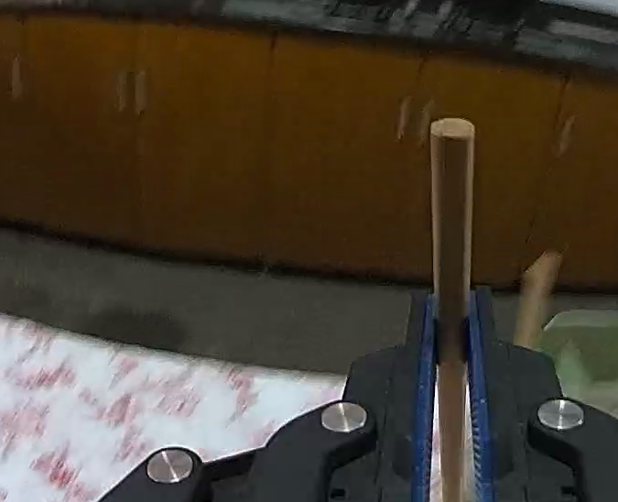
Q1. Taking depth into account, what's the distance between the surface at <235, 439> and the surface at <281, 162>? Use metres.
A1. 1.12 meters

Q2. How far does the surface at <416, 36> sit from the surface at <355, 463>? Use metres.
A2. 1.33 meters

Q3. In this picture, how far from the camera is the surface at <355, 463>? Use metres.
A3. 0.08 meters

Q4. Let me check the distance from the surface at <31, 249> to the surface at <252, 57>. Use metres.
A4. 0.97 meters

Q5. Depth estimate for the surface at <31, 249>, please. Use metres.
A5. 1.68 meters

